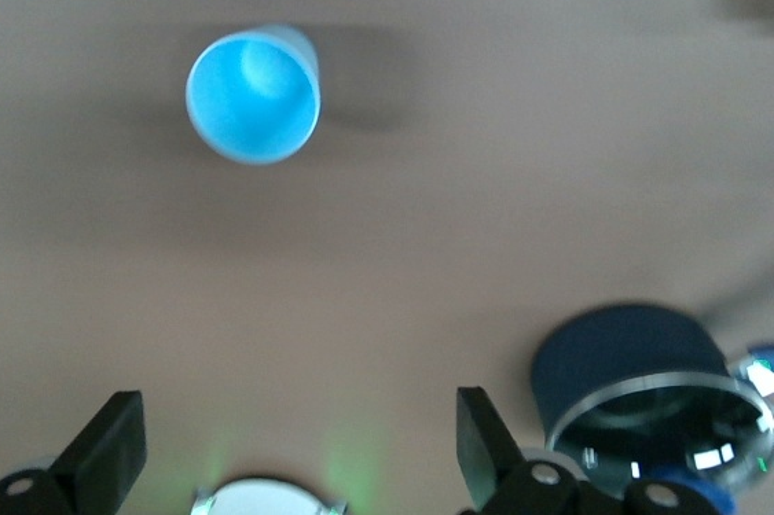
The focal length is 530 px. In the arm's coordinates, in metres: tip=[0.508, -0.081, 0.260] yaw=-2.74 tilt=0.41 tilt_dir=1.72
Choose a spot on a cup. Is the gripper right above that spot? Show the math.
Cup: at (253, 96)
Going straight down, the gripper lands at: (356, 109)
Gap right in the image ≈ -0.074 m
Gap up in the image ≈ 0.011 m
Image right, in the arm's axes = (cos(yaw), sin(yaw)) = (cos(-2.74), sin(-2.74)) = (-0.920, -0.391)
Image up, in the arm's axes = (-sin(yaw), cos(yaw)) = (0.391, -0.920)
Move = gap right × image right + gap up × image up = -0.074 × (-0.920, -0.391) + 0.011 × (0.391, -0.920) = (0.072, 0.019) m
Target = tip + move = (0.508, -0.081) + (0.072, 0.019) = (0.580, -0.062) m
Distance to move = √(0.072² + 0.019²) = 0.074 m
Lined up (within 0.02 m)? 0.074 ≥ 0.02, so no
